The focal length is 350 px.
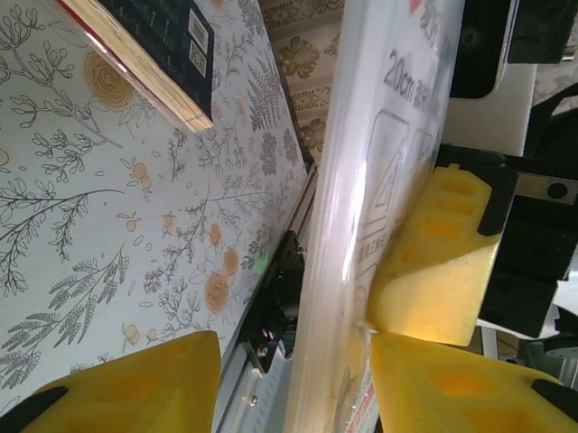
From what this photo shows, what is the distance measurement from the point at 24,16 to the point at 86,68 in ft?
0.126

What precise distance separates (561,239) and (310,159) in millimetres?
571

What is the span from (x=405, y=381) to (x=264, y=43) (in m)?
0.529

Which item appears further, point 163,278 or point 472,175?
point 163,278

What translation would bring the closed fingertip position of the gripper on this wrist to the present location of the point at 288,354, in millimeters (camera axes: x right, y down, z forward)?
(-7, 155, 389)

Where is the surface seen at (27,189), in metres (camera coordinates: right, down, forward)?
(-0.141, -0.015, 0.186)

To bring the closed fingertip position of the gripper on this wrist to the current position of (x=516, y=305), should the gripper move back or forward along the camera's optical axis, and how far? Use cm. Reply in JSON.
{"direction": "forward", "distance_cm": 4.2}

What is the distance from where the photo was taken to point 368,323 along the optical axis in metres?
0.087

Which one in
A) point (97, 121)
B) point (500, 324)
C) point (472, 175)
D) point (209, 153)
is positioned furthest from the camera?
point (209, 153)

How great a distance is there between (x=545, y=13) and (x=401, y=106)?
79 mm

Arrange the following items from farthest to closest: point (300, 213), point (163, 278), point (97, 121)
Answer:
point (300, 213), point (163, 278), point (97, 121)

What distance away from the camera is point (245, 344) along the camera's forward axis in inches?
14.73

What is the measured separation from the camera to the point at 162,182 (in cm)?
28.3

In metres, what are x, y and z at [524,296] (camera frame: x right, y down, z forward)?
(0.089, 0.030, 0.134)

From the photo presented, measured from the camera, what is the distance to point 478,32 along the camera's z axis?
119 mm

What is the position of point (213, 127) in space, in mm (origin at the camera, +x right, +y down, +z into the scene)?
(-81, -93, 363)

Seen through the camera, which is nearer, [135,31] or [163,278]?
[135,31]

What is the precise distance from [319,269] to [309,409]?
3.0 cm

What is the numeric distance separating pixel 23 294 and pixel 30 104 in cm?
10.3

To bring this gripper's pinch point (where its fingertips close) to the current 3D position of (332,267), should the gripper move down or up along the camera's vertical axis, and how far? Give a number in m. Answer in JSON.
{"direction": "up", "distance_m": 0.025}

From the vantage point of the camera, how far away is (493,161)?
118mm

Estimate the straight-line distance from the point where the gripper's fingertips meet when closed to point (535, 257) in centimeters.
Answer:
10.0

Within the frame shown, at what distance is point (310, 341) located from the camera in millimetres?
67

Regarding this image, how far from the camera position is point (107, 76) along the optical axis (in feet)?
0.792

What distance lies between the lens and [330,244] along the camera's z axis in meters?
0.063

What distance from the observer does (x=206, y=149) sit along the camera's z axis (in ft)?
1.137

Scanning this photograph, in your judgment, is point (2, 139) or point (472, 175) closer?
point (472, 175)
